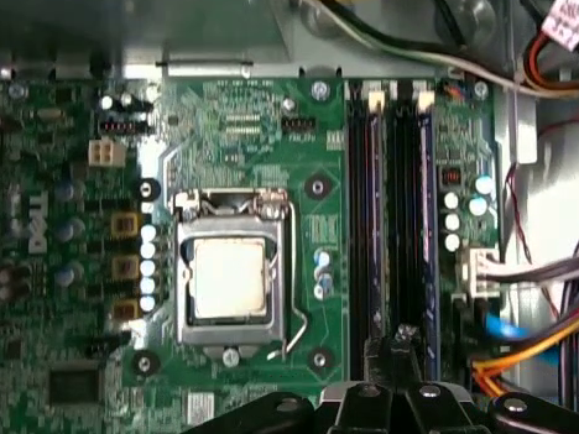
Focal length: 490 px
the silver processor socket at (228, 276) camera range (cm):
21
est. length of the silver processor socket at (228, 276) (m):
0.07
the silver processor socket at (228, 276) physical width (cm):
5
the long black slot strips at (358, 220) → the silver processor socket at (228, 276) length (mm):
60
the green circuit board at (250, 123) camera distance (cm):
22
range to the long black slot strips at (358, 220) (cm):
21
